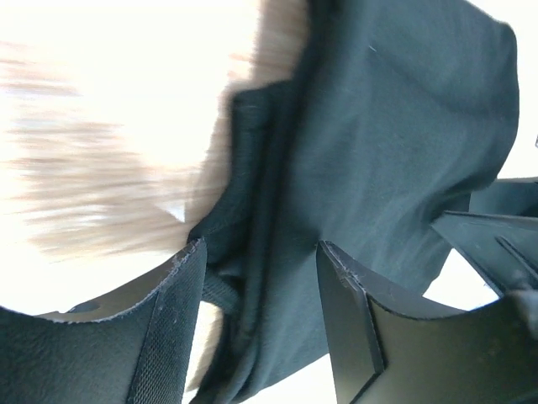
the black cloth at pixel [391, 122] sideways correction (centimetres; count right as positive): 6.6
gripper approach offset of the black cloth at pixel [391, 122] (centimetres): 5.7
